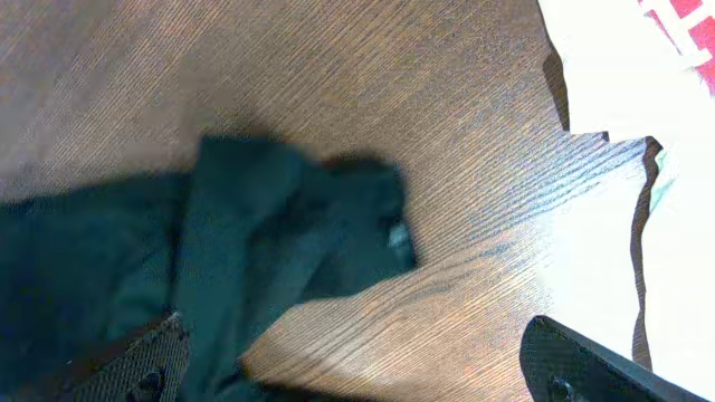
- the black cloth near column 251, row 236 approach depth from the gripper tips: 7.5 in
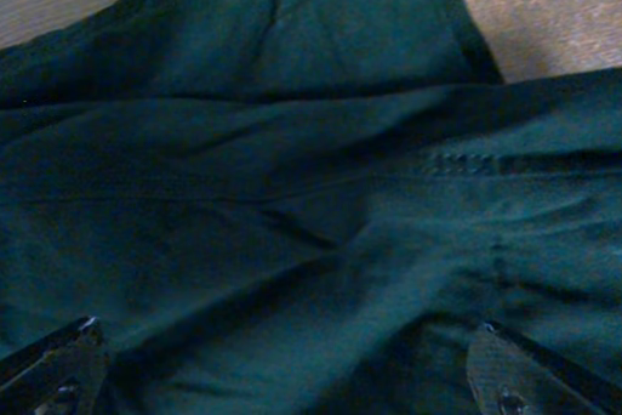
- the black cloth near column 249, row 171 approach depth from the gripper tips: 3.9 in
